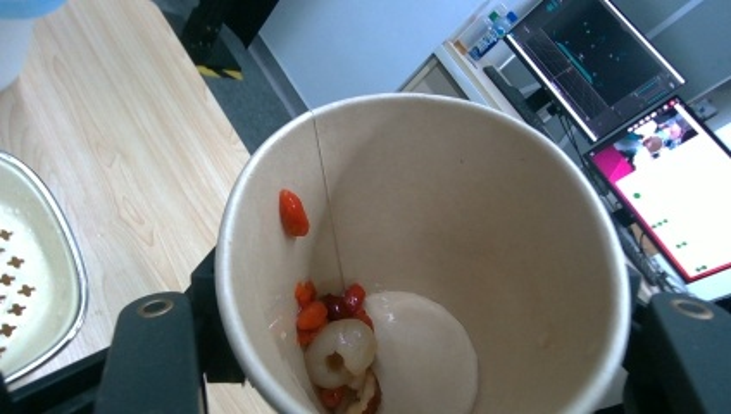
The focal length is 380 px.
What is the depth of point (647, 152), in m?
1.414
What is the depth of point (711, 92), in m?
1.616
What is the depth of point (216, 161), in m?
0.494
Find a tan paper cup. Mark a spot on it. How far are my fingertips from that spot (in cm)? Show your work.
Where the fingertips would meet: pixel (394, 228), depth ≈ 11.2 cm
Tan paper cup: pixel (457, 218), depth ≈ 12.0 cm
Forward = object depth - fingertip depth = 12.0 - 11.2 = 0.8 cm
Right of the fingertips ≈ 2.1 cm
Down from the fingertips ≈ -0.3 cm
Total distance = sqrt(forward^2 + right^2 + down^2) = sqrt(0.8^2 + 2.1^2 + (-0.3)^2) = 2.3 cm
